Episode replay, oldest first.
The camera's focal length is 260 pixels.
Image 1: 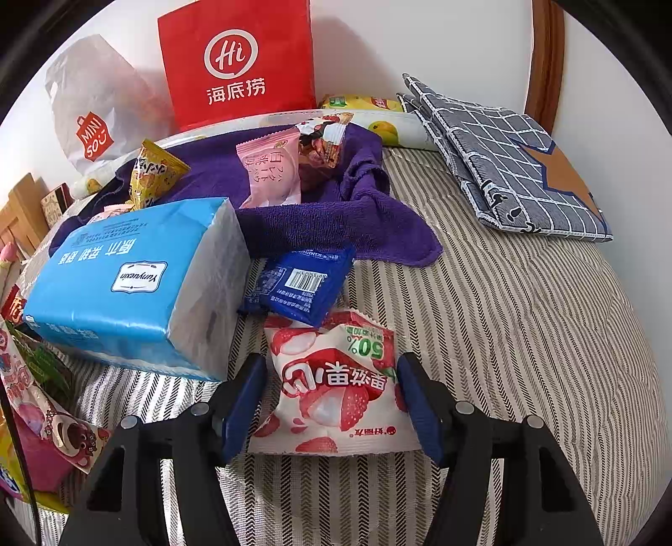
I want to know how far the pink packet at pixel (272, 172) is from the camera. 6.7 inches.
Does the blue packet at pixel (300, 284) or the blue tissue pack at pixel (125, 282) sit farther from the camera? The blue packet.
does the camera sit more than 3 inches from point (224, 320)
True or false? True.
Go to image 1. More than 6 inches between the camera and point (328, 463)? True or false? False.
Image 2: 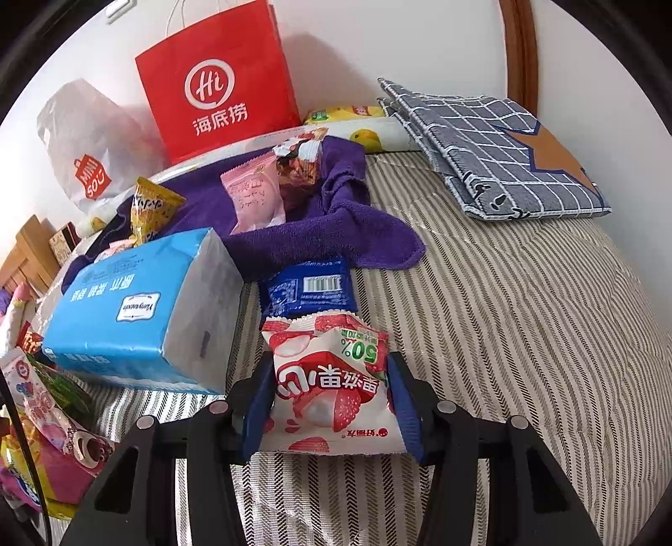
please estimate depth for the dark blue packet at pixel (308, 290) 5.8 inches.
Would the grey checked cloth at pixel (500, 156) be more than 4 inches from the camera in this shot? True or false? True.
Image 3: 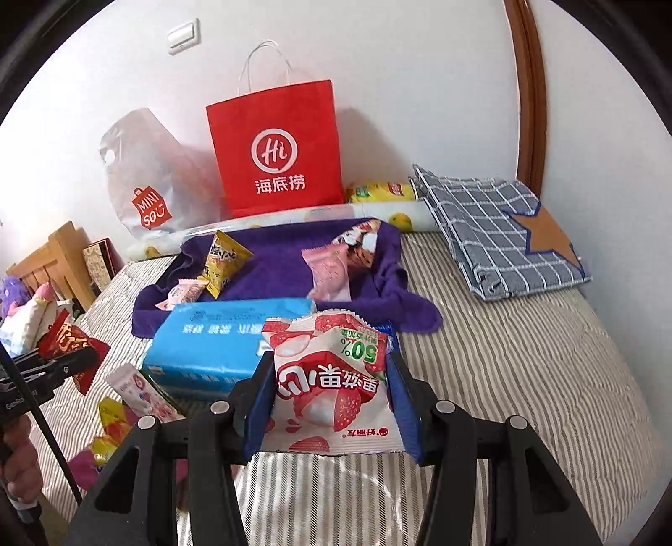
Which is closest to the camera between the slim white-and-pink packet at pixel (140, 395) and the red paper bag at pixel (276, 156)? The slim white-and-pink packet.
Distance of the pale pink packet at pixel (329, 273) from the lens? 11.1 inches.
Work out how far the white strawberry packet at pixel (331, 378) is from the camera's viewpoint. 3.9 inches.
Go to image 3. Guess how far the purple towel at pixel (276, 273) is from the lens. 14.2 inches.
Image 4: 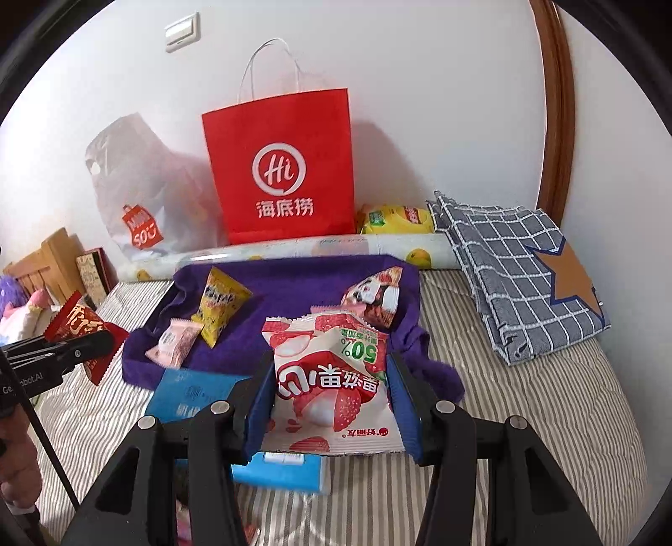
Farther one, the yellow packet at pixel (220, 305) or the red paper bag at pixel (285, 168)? The red paper bag.
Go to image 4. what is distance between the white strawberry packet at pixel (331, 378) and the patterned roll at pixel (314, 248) 11.6 inches.
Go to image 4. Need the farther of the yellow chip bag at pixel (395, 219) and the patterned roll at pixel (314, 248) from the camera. The yellow chip bag.
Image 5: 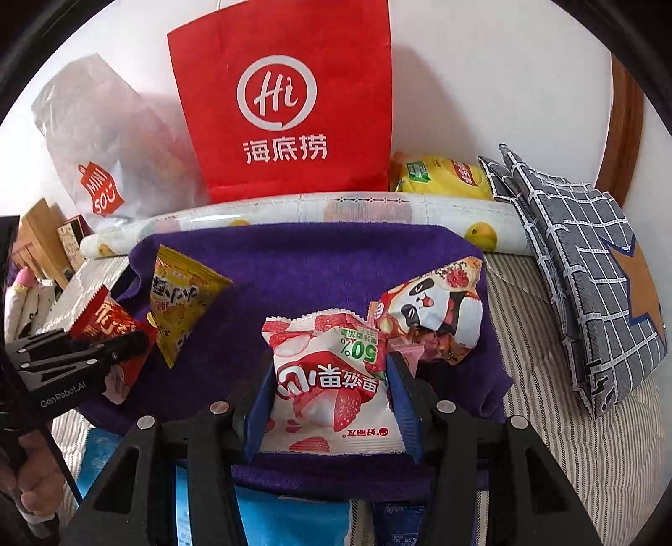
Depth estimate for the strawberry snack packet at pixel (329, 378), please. 3.9 inches.
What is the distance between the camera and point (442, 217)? 8.8 inches.
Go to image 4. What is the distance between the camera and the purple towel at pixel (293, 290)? 14.2 inches.
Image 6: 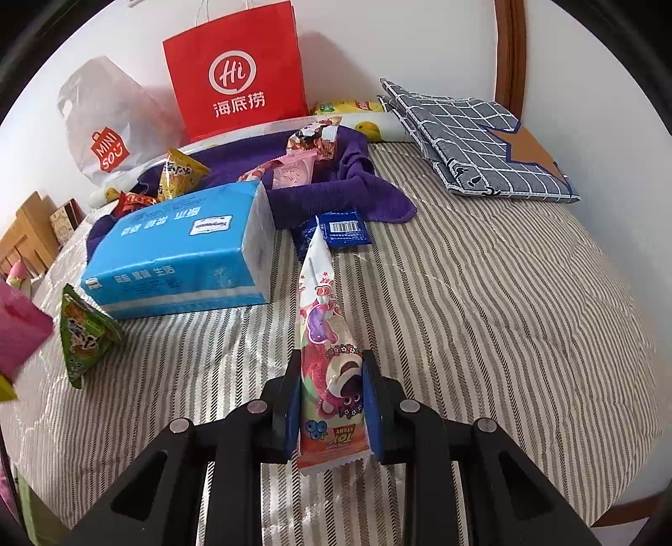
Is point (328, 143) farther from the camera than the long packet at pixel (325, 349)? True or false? True.
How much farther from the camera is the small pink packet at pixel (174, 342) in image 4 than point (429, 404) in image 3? 7.5 inches.
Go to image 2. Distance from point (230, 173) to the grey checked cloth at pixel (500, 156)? 11.2 inches.
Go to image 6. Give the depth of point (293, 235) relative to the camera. 8.5 inches.
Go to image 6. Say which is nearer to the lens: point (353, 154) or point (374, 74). Point (353, 154).
